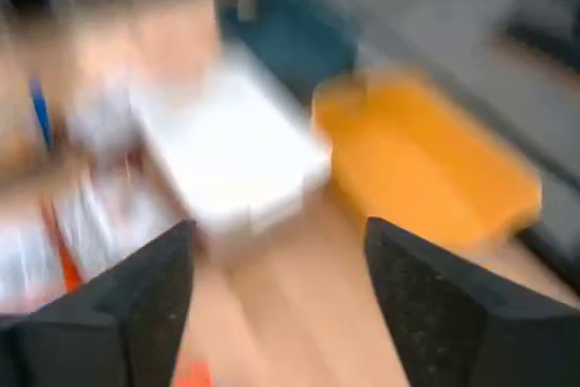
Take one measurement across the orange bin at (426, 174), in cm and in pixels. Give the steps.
Real size ~ 26.6 cm
Opposite edges: (318, 87), (496, 237)
Size in pixels = sqrt((496 - 318)**2 + (237 - 87)**2) = 233 px
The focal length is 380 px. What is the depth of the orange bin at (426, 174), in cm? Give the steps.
Distance from the camera = focal length * real size / size in pixels = 380 * 26.6 / 233 = 43.4 cm
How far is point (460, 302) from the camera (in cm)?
6.7
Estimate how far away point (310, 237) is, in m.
0.39
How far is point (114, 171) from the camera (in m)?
0.42
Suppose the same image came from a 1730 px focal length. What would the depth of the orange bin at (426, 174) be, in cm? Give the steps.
Distance from the camera = focal length * real size / size in pixels = 1730 * 26.6 / 233 = 197.5 cm
